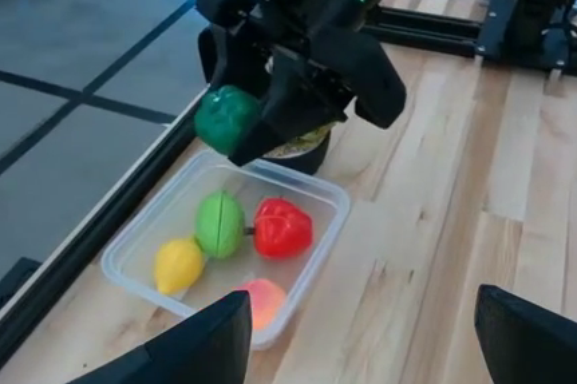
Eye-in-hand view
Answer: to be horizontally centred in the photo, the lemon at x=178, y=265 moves right.
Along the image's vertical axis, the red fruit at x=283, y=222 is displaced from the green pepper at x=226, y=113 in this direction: down.
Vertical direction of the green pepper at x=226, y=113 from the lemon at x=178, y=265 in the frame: up
